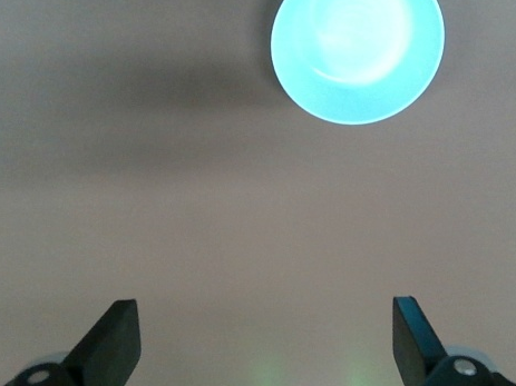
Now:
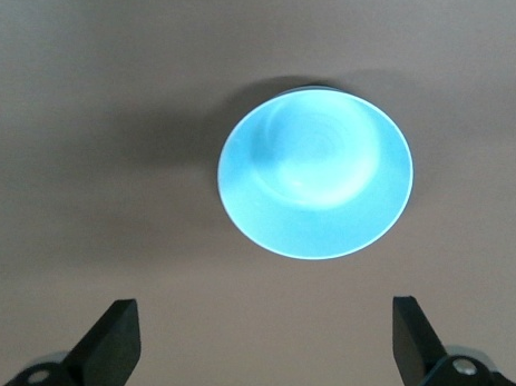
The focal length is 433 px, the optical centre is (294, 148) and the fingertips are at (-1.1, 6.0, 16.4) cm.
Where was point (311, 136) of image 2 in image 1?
[351, 15]
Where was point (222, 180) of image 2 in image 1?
[274, 45]
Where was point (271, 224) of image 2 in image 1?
[313, 94]
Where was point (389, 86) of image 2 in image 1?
out of view
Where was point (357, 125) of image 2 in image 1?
[393, 2]
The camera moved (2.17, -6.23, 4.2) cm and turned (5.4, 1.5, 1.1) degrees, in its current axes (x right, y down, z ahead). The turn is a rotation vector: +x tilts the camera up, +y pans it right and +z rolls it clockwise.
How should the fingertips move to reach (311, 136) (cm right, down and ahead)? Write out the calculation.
Same point in image 1: (351, 15)
Lens distortion: small
Without the rotation = (351, 15) rotated by (-5.4, -1.5, -1.1) degrees = (336, 58)
Parallax in y = 58 - 136 = -78 px
Pixels from centre = 58 - 148 = -90 px
Depth = (focal length * move down - pixels from centre * move ahead) / parallax = (433 * (-6.23) - (-90) * 4.2) / (-78) = (-2697.59 - (-378)) / (-78) = -2319.59 / (-78) = 29.7 cm
Right of the camera = (x - centre x) * depth / focal length = (311 - 294) * 29.7 / 433 = 1.2 cm
Down from the camera = (y - centre y) * depth / focal length = (136 - 148) * 29.7 / 433 = -0.8 cm
Offset = (right, down, depth) - fingertips = (1.2, -0.8, 29.7) - (-1.1, 6.0, 16.4) = (2.3, -6.8, 13.3) cm
Between the fingers? no
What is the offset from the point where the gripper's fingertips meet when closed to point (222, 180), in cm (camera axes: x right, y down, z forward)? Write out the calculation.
Same point in image 1: (274, 45)
Lens distortion: small
Without the rotation = (274, 45) rotated by (-5.4, -1.5, -1.1) degrees = (262, 88)
Parallax in y = 88 - 180 = -92 px
Pixels from centre = 88 - 148 = -60 px
Depth = (focal length * move down - pixels from centre * move ahead) / parallax = (433 * (-6.23) - (-60) * 4.2) / (-92) = (-2697.59 - (-252)) / (-92) = -2445.59 / (-92) = 26.6 cm
Right of the camera = (x - centre x) * depth / focal length = (222 - 294) * 26.6 / 433 = -4.4 cm
Down from the camera = (y - centre y) * depth / focal length = (180 - 148) * 26.6 / 433 = 2.0 cm
Offset = (right, down, depth) - fingertips = (-4.4, 2.0, 26.6) - (-1.1, 6.0, 16.4) = (-3.3, -4.0, 10.2) cm
Between the fingers? no
